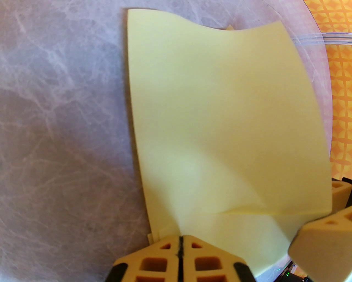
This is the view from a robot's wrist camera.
Homework: given the wrist camera view, must the robot's hand move up or down to point directly at the paper at (220,123)?
Options: up | down
up
So is the paper at (220,123) left of the fingers, or right of them?
Options: left | right
right
After going 0.4 inches forward, am I still short of the paper at (220,123)?
Options: No | Yes
Yes
